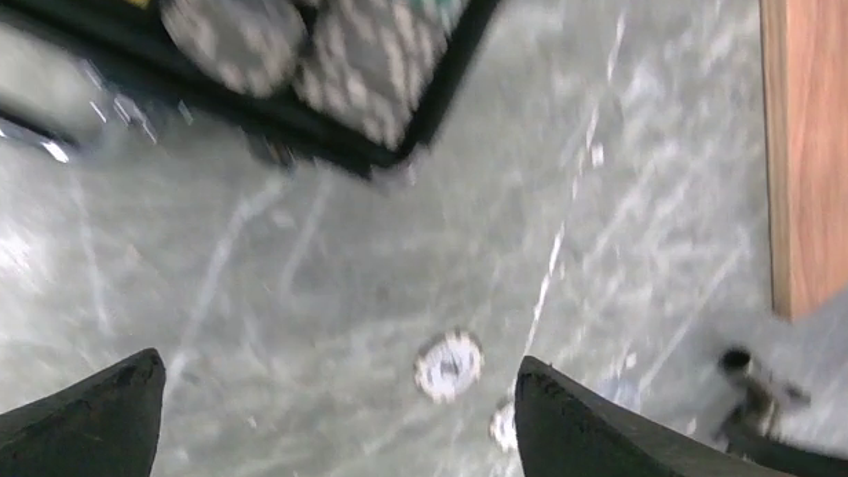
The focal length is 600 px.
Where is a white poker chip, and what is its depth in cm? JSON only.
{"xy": [448, 367], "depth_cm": 30.9}
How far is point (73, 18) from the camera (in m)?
0.154
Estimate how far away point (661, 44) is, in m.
0.274
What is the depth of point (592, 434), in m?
0.098
